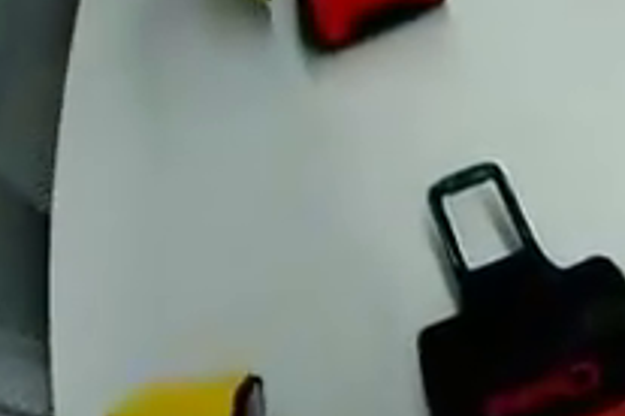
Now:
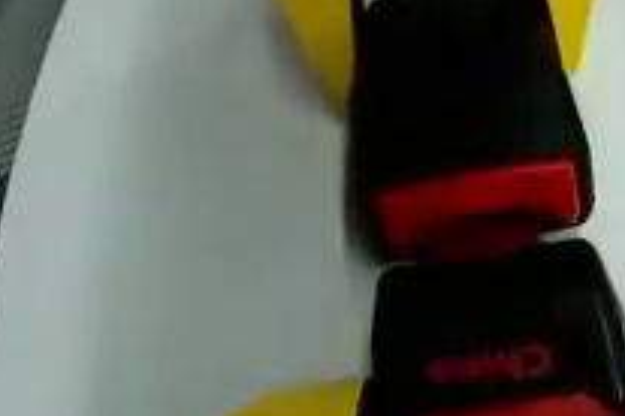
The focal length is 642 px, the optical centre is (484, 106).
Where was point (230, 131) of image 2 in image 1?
[226, 36]
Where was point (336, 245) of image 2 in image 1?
[308, 61]
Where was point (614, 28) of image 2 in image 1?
out of view
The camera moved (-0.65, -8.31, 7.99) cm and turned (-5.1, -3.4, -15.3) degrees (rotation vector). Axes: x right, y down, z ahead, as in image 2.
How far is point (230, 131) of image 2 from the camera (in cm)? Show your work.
Same point in image 1: (226, 36)
Lens distortion: too large to triangulate
Depth by eye ≈ 17.0 cm
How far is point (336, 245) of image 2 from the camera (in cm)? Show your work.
Same point in image 1: (308, 61)
Lens distortion: small
Corrected for the turn = (308, 61) rotated by (5.1, 3.4, 15.3) degrees = (371, -35)
Shift in y = -35 - 245 = -280 px
Pixels from centre = -35 - 106 = -141 px
Depth = (focal length · move down - pixels from centre · move ahead) / shift = (642 · (-8.31) - (-141) · 7.99) / (-280) = (-5335.02 - (-1126.59)) / (-280) = -4208.43 / (-280) = 15.0 cm
